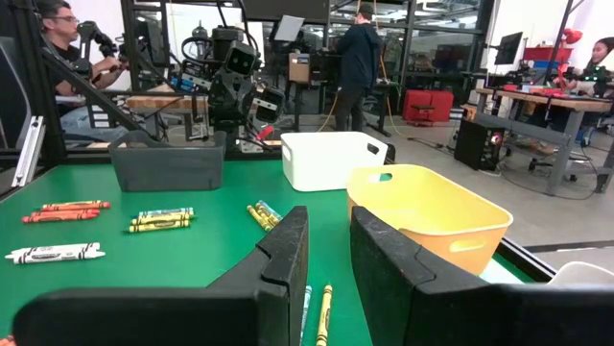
how much further forward from the gripper tips to the yellow crayon located at 327,299
Answer in cm. Round it.

about 16 cm

